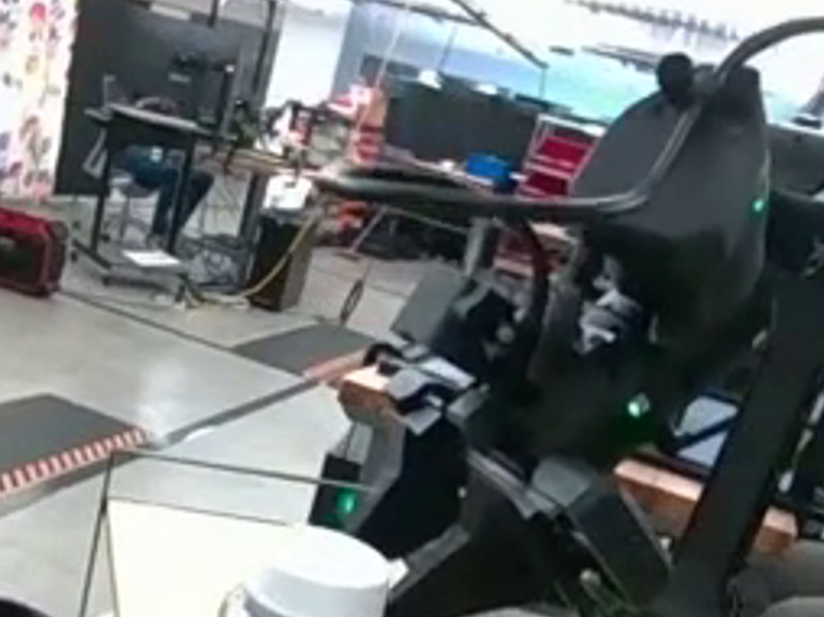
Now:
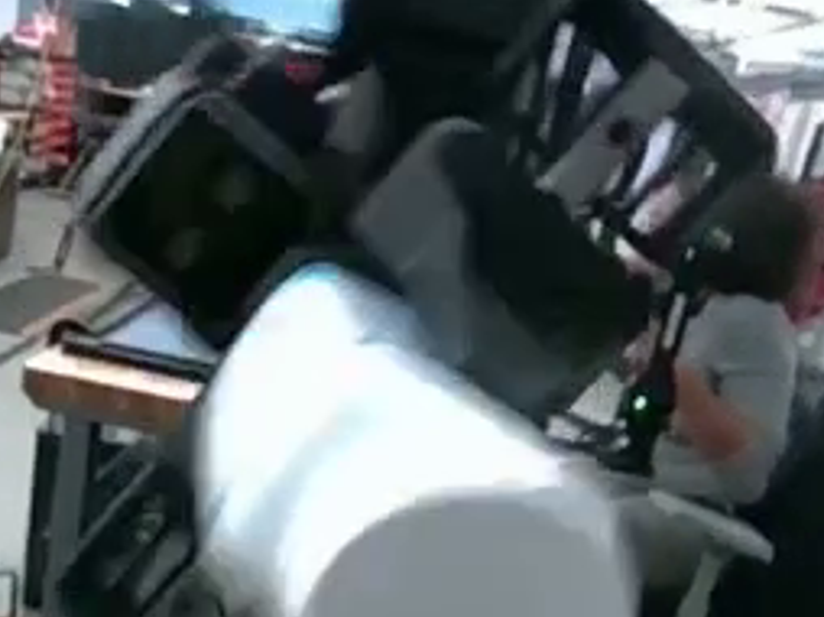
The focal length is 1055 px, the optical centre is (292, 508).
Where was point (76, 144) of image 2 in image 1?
[370, 210]
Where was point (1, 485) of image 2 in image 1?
[269, 506]
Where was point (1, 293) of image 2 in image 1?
[288, 336]
